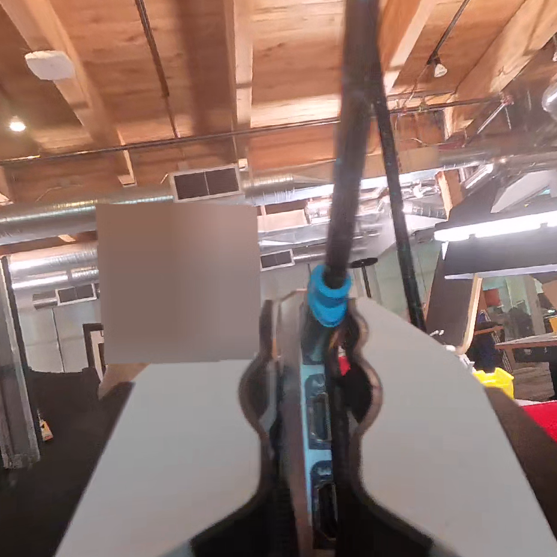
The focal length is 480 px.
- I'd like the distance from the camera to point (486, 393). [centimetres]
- 8.8 cm
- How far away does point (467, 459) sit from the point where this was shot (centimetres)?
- 7.4 cm
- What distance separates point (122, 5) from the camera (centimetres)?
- 360.0 cm
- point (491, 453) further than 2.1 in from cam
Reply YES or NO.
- YES
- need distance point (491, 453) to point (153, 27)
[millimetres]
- 4258 mm
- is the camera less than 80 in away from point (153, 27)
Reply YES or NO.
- NO
